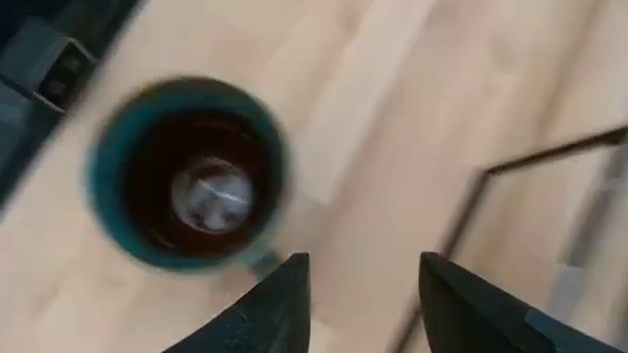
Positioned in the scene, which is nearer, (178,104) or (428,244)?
(178,104)

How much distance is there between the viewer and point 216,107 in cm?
23.2

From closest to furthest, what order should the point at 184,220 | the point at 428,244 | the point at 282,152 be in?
the point at 282,152 < the point at 184,220 < the point at 428,244

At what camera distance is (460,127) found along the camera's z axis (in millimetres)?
348

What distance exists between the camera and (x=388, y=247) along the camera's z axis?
12.70 inches

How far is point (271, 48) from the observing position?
0.337 metres

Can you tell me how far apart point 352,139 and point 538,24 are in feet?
0.651

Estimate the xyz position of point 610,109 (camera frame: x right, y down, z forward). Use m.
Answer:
(0.261, -0.059, 0.370)

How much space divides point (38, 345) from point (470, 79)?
0.370 metres

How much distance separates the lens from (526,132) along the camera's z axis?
0.356 meters

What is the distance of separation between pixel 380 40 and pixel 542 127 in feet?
0.508

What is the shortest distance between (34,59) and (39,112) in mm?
53

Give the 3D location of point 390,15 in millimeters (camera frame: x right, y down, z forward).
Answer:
(63, -132, 356)

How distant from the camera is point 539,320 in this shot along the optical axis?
6.7cm

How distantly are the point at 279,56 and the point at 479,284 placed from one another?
284mm

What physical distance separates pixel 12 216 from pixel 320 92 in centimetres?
22.9

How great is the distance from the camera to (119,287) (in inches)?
11.44

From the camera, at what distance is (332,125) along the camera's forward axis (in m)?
0.335

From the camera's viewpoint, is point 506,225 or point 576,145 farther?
point 506,225

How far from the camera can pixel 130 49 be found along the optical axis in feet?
1.036

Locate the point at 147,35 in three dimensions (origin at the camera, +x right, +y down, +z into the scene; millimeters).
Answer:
(-120, -102, 320)

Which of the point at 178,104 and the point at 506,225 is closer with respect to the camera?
the point at 178,104

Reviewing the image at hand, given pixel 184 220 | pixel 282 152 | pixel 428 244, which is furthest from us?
pixel 428 244
